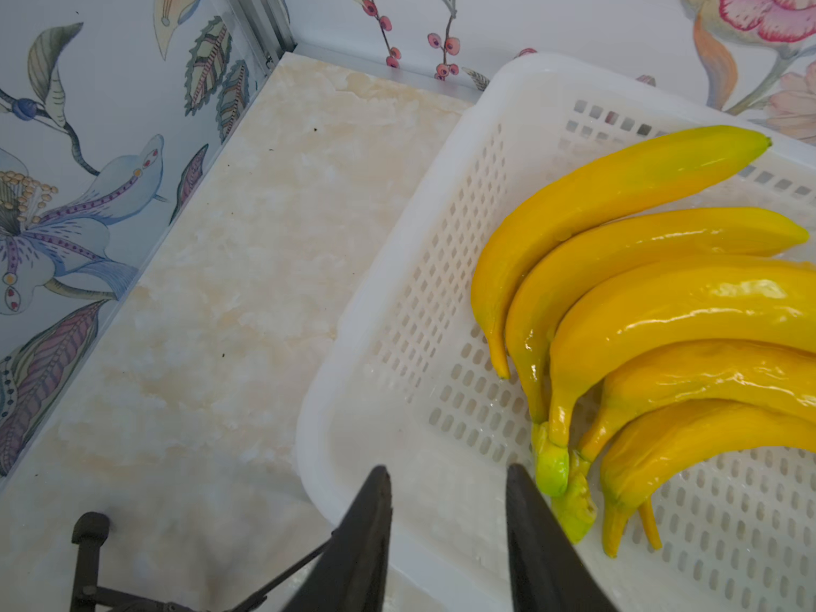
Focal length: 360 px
Operator: Shift needed to aim at the white basket @ (446,157), excluding any forward motion? (Unit: metres) Answer in JSON. Positive means right and up.
Robot: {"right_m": -0.002, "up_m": 0.056}
Operator: In gripper-forward terms, how far away is the white basket @ (446,157) from the tips? (Unit: metres) Answer in JSON.
Robot: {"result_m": 0.142}
